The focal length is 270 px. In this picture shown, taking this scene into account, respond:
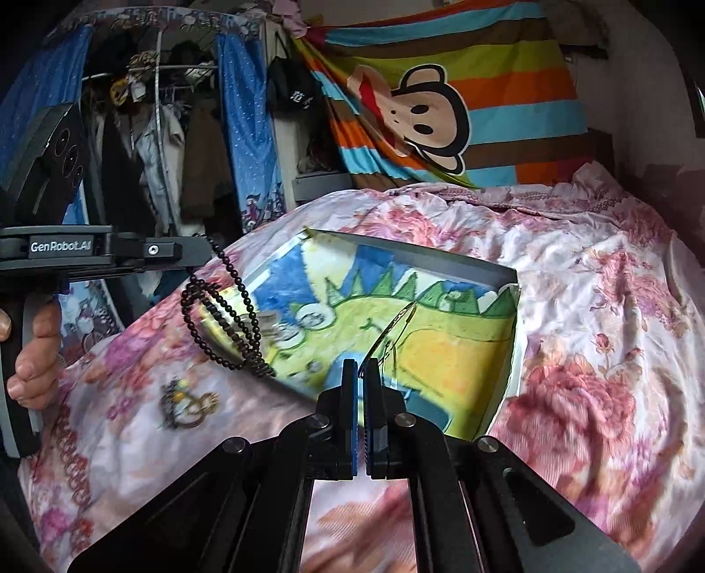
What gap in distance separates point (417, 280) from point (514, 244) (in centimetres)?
35.6

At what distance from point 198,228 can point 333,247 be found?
2.873ft

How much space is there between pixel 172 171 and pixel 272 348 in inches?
39.17

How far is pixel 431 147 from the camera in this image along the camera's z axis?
1.26 metres

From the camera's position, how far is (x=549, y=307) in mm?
333

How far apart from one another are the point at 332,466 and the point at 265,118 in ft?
4.41

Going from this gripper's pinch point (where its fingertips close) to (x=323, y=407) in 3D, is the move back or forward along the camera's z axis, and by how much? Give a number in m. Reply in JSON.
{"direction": "back", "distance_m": 0.037}

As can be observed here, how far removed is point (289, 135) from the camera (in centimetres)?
130.3

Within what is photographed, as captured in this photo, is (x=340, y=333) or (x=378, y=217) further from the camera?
(x=378, y=217)

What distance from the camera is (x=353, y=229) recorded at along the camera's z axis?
523mm

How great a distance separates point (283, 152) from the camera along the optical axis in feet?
4.32

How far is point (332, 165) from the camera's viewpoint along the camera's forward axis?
128.9 centimetres

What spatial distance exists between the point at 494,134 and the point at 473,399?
4.880 feet

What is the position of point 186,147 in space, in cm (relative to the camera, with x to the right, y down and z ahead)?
(-67.7, -60.6, 81.5)

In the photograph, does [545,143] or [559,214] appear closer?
[559,214]

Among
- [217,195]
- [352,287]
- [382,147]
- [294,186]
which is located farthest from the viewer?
[294,186]

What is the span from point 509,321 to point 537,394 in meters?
0.09

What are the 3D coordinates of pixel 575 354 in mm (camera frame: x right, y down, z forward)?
(259, 67, 234)

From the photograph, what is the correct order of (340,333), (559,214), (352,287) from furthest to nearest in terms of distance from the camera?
(559,214), (352,287), (340,333)

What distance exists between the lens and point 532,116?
98.2cm

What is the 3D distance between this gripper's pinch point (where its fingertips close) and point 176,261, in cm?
12.3

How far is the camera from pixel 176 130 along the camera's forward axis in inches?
29.90

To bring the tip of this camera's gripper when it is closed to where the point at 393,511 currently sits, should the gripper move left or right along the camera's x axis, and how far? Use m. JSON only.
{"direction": "right", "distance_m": 0.030}

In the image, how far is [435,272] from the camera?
36.8 cm

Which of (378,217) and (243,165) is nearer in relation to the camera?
(378,217)

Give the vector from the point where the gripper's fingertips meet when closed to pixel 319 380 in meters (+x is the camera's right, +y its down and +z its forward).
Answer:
(-0.036, 0.049, 0.138)

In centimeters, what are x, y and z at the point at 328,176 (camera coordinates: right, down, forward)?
(-12.9, -61.5, 128.6)
